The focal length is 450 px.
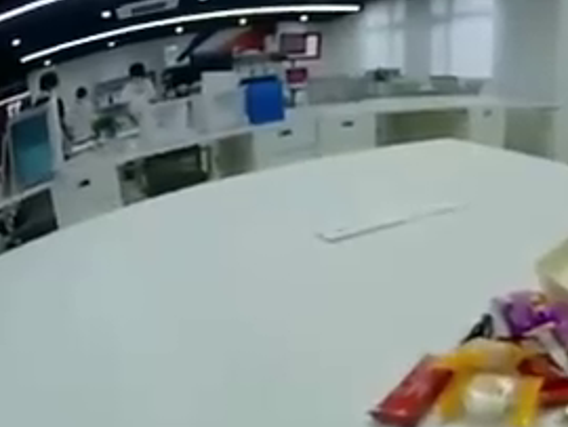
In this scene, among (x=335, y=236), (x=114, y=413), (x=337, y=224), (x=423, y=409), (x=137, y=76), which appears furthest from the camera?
(x=137, y=76)

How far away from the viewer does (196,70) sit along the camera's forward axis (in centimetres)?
595.4

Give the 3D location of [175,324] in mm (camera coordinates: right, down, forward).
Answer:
(-129, 116, 488)

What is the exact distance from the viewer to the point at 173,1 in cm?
573.5

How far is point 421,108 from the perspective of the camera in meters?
3.02

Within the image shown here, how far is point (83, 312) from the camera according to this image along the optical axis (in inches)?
22.51

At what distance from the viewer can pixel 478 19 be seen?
5.17 meters

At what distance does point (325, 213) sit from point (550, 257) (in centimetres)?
41.5

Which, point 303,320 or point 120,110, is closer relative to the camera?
point 303,320

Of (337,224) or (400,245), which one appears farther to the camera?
(337,224)

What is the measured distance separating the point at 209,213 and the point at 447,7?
6056 mm

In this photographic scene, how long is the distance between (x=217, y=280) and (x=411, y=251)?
260 millimetres

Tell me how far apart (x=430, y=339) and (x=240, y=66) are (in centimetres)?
617.3

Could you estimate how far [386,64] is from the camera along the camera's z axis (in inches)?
253.78

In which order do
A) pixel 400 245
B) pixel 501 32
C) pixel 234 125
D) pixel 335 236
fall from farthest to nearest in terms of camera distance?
pixel 501 32
pixel 234 125
pixel 335 236
pixel 400 245

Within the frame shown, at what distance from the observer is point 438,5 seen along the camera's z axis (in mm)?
5800

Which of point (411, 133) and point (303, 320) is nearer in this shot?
point (303, 320)

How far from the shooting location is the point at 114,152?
98.52 inches

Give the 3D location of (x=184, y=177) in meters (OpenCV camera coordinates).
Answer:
(-0.790, -0.292, 3.401)

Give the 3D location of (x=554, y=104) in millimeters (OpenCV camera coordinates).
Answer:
(2504, -1193, 3700)

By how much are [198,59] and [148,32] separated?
1311 millimetres

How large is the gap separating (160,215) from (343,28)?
7.07 metres

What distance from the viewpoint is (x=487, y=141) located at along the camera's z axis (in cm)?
321.1
